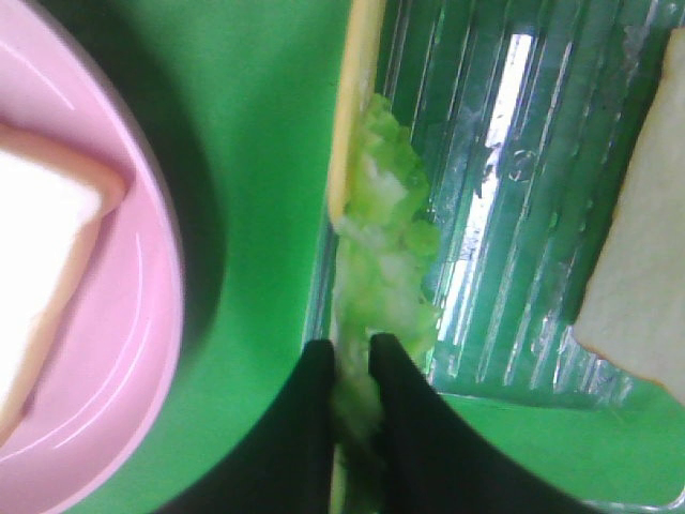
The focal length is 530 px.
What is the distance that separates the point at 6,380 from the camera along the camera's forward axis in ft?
0.563

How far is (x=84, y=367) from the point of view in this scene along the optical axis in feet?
0.614

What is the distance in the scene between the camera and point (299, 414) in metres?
0.085

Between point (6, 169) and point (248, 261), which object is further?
point (248, 261)

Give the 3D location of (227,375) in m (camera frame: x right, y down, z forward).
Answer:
(-0.043, 0.052, 0.201)

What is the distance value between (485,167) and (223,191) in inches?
3.46

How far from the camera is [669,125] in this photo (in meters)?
0.159

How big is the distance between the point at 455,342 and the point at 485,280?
27 mm

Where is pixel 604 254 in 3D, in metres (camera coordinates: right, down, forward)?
(0.087, 0.005, 0.180)

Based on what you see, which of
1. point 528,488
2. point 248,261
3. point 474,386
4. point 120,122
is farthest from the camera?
point 474,386

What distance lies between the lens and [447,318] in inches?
7.76

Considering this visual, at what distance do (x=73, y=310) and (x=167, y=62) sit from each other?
0.087 meters

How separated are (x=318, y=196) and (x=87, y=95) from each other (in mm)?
74

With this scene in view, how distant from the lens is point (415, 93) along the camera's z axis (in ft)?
0.560

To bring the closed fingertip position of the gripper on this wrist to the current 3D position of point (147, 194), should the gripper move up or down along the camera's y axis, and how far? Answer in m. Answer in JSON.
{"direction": "up", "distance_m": 0.044}

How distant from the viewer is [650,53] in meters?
0.169

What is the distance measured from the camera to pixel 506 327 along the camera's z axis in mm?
199

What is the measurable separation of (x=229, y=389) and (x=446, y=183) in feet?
0.364

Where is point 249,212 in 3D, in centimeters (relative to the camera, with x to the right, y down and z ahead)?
(-3.1, -0.9, 18.0)

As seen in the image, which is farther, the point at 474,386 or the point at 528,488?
the point at 474,386

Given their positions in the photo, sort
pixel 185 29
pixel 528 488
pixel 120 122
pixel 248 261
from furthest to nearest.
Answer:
pixel 248 261, pixel 185 29, pixel 120 122, pixel 528 488

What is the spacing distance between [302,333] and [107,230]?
0.075 m

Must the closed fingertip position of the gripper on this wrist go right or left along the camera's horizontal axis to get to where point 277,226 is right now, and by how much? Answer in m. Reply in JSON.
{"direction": "left", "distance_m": 0.023}

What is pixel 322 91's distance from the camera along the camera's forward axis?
6.64 inches

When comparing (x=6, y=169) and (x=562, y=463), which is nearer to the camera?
(x=6, y=169)

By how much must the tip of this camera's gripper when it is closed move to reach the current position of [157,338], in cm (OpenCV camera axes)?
(-5.9, 0.1, 4.9)

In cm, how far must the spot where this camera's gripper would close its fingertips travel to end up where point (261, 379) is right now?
9.0
